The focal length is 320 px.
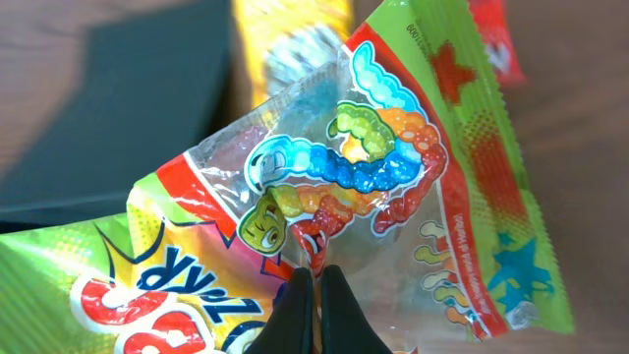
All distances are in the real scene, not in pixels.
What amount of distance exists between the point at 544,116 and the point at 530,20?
8.6cm

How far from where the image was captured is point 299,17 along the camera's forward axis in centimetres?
28.6

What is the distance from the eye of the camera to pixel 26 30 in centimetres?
41.6

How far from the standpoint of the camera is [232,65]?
1.066ft

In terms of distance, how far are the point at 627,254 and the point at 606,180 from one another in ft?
0.169

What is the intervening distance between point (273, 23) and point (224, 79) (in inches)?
2.72

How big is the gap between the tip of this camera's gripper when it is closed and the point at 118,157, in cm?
22.8

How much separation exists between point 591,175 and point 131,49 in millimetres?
457

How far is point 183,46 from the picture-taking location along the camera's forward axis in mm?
347

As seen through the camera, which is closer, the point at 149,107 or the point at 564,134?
the point at 564,134

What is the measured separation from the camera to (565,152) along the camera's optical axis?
0.237 metres

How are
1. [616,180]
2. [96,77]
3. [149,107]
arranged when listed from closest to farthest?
[616,180] < [149,107] < [96,77]

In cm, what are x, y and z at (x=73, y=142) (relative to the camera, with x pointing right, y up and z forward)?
(-21.6, 3.0, 28.6)

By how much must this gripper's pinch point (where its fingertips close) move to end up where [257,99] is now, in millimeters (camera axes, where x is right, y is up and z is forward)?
(-49, 103, 192)

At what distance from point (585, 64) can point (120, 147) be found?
0.378 meters

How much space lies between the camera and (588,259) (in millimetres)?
220

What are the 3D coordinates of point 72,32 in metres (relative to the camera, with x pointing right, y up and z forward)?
(-0.299, 0.178, 0.394)

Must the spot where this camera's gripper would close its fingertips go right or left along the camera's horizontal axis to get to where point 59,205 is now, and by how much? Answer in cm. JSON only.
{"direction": "left", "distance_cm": 19.3}

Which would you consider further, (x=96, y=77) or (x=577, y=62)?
(x=96, y=77)

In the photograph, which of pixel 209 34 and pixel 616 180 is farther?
pixel 209 34

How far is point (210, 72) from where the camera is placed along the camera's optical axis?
304 mm

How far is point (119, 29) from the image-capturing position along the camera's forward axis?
37.6 centimetres

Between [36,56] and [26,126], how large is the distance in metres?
0.095

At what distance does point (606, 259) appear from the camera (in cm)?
21.8

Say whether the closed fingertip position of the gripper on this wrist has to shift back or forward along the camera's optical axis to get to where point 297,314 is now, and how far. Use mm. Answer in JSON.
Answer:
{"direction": "back", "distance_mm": 27}

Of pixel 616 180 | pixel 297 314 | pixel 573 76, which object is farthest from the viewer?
pixel 573 76

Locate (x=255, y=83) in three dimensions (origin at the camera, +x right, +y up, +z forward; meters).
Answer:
(-0.052, 0.084, 0.291)
